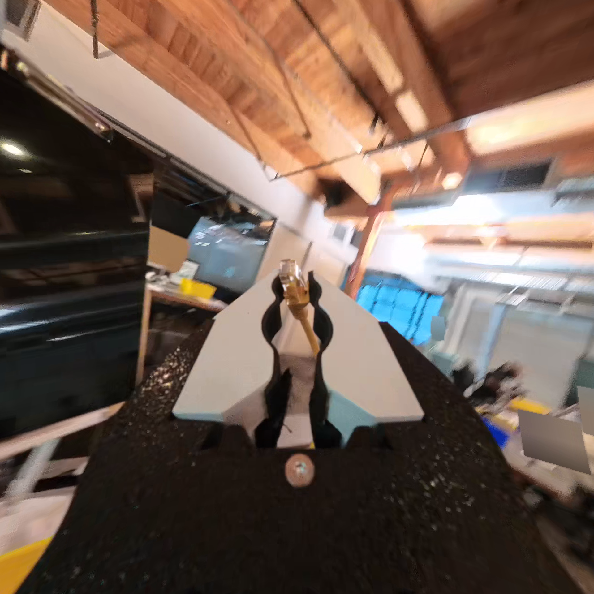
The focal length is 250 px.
Operator: So how far is the surface at <400, 127> from the surface at <58, 145>, in feet? Return JSON.
Robot: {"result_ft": 11.7}
Operator: Is the gap between the camera and the surface at <133, 170> smaller than 2 ft? Return JSON.
Robot: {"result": true}
Operator: Which is farther from the spot the photo was taken from, the surface at <588, 55> or the surface at <56, 416>? Return JSON.
Robot: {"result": "surface at <588, 55>"}
Operator: Of the surface at <163, 89> and the surface at <58, 145>, which sits deeper in the scene? Return JSON.
Robot: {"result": "surface at <163, 89>"}
